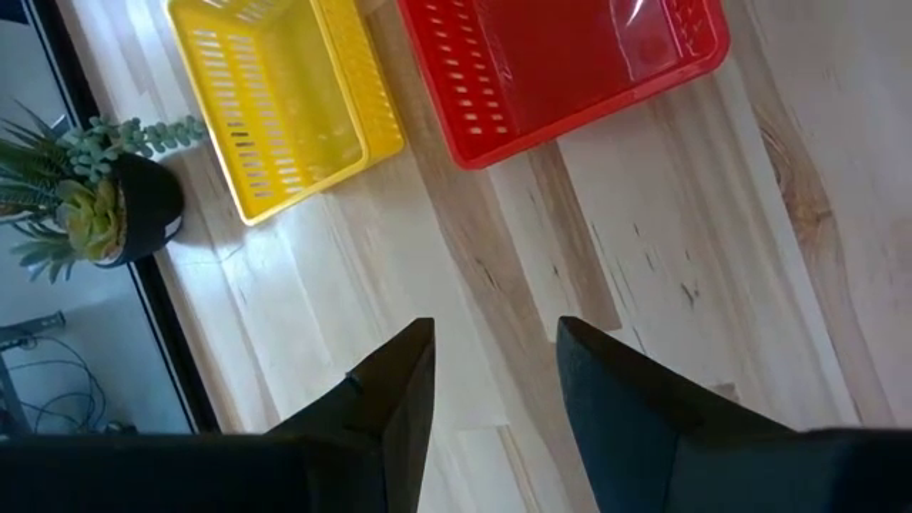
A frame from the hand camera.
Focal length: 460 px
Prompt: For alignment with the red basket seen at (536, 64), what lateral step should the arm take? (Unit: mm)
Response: Maybe 30 mm to the right.

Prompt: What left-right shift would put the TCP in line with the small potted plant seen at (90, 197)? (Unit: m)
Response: Looks like 0.294 m to the left.

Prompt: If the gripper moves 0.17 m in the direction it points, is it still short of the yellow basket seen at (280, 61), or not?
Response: yes

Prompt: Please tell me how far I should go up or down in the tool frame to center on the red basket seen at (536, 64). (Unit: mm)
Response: The up/down offset of the red basket seen at (536, 64) from the tool axis, in the gripper frame, is 70 mm up.

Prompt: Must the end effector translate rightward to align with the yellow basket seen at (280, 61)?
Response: no

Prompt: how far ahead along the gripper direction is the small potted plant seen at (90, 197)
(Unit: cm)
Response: 24.7 cm along the approach axis.

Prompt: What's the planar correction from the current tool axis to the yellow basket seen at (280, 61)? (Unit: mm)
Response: The gripper should go 141 mm to the left and 77 mm up.

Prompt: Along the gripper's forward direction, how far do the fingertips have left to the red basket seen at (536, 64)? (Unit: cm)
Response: 17.1 cm in the pointing direction.

